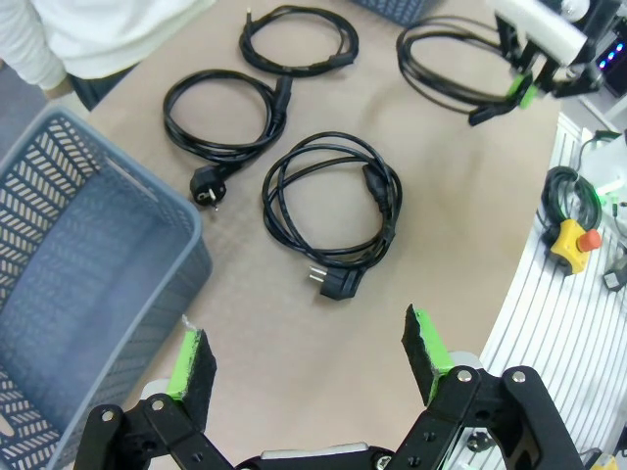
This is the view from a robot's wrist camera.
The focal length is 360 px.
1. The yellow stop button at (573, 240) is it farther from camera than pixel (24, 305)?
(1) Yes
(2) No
1
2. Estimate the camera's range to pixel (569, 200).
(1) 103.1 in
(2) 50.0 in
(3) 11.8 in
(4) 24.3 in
4
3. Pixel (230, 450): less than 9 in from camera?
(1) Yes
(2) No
2
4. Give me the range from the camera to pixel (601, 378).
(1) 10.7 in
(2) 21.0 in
2
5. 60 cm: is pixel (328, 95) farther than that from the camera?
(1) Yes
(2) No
2
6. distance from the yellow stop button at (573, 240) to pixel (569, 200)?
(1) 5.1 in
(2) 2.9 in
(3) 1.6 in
1
